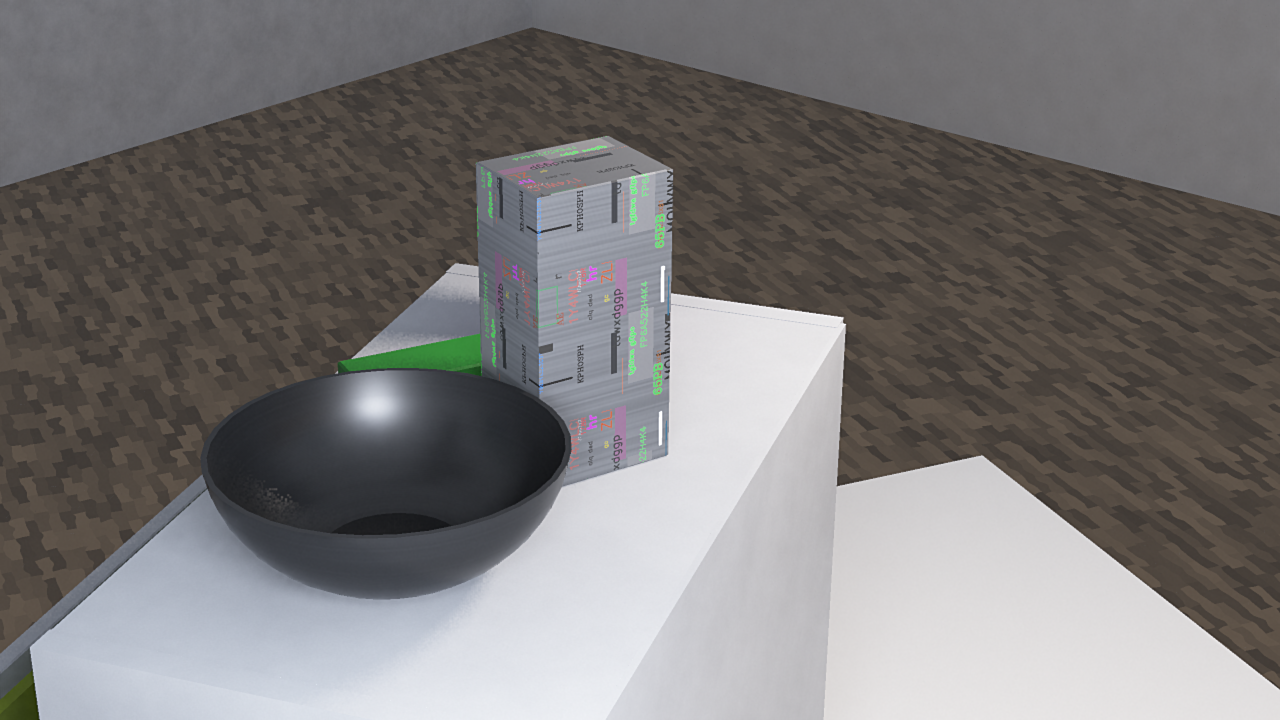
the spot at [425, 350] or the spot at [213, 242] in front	The spot at [425, 350].
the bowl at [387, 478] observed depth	3.5 ft.
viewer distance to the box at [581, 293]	3.4 ft.
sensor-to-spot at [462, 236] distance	14.3 ft.
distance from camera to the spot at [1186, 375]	12.3 ft.
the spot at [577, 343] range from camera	3.4 ft.
